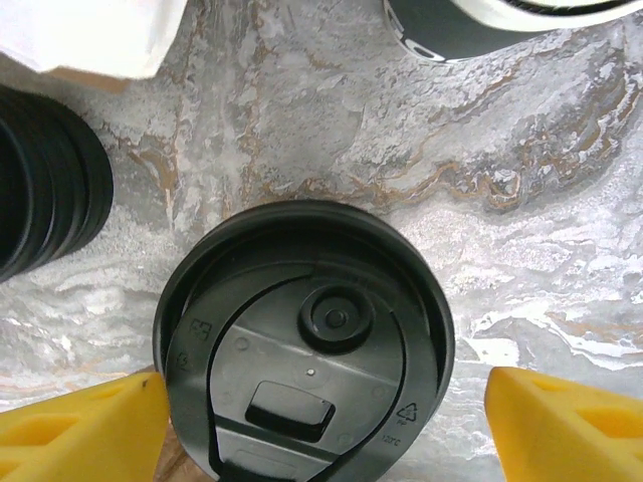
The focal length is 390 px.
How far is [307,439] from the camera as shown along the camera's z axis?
0.109 meters

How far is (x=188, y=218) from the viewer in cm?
21.6

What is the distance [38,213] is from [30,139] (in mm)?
31

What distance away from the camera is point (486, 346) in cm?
23.5

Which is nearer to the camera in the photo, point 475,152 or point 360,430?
point 360,430

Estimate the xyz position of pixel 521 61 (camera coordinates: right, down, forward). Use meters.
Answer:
(0.102, -0.092, 0.200)

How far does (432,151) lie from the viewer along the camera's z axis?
0.209 metres

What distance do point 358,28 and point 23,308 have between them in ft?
0.800

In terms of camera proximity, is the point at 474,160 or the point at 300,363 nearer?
the point at 300,363

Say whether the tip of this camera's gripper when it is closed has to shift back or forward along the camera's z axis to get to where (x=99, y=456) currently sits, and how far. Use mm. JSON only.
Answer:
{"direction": "back", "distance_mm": 26}

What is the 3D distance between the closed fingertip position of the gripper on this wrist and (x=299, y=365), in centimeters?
1.2

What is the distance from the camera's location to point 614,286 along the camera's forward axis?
0.227 m

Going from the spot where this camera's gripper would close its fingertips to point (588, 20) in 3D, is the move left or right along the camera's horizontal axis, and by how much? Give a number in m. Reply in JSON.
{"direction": "right", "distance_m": 0.065}

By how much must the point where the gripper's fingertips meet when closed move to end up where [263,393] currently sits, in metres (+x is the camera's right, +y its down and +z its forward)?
(-0.017, 0.005, 0.012)

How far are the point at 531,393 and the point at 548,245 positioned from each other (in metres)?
0.172

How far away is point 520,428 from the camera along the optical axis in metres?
0.079

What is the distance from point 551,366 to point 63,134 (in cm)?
29.6

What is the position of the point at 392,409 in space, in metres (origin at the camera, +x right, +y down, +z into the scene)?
(0.019, 0.046, 0.107)

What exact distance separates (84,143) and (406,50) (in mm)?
168

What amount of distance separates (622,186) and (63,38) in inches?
10.54

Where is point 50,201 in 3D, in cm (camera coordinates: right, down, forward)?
(-11.6, -1.7, 16.6)

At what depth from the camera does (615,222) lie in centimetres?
21.9

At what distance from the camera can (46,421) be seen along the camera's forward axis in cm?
7.1

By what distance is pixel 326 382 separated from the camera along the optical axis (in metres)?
0.103

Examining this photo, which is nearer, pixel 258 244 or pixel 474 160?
pixel 258 244
